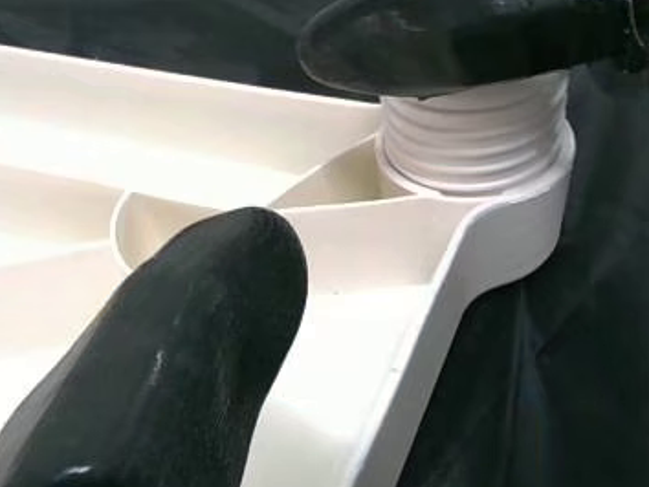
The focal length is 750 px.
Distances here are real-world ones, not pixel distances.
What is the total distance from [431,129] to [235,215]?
0.288 ft

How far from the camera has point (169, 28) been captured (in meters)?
0.32

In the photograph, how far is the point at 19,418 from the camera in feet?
0.22

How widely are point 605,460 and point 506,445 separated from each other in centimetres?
2.2

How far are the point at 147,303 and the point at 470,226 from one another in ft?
0.38

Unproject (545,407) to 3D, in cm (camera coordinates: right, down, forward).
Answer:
(5.2, 3.8, 17.2)

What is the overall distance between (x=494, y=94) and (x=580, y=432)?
0.261ft

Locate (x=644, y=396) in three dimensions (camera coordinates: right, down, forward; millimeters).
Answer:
(76, 36, 171)

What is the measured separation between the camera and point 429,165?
0.18 m

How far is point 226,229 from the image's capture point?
0.09 m

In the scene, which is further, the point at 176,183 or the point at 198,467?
the point at 176,183

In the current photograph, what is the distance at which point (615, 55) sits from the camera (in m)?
0.14

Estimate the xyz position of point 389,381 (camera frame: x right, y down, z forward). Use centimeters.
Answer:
(1.3, 2.7, 14.8)

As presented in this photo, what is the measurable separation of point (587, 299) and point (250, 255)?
13.4cm

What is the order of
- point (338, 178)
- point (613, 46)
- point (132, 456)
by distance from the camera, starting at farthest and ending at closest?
1. point (338, 178)
2. point (613, 46)
3. point (132, 456)

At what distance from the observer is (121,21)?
32.9cm

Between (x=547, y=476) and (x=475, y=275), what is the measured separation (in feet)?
0.17

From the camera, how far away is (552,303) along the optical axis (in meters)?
0.20

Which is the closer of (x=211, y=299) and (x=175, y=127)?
(x=211, y=299)

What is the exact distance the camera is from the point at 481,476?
16.5cm

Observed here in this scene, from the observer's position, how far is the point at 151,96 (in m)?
0.23

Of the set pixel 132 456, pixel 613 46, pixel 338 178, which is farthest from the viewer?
pixel 338 178
